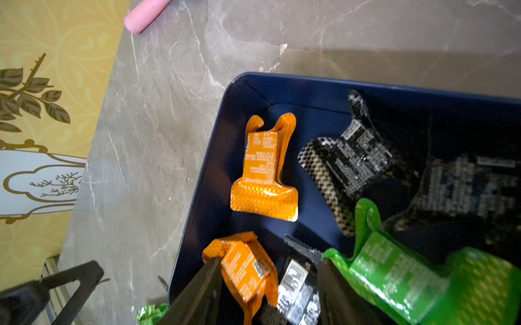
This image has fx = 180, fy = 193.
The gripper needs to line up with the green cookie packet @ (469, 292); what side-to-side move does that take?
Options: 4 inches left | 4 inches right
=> 4 inches right
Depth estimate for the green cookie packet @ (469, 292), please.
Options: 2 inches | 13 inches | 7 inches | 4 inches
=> 4 inches
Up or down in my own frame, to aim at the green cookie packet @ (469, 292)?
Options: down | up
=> down
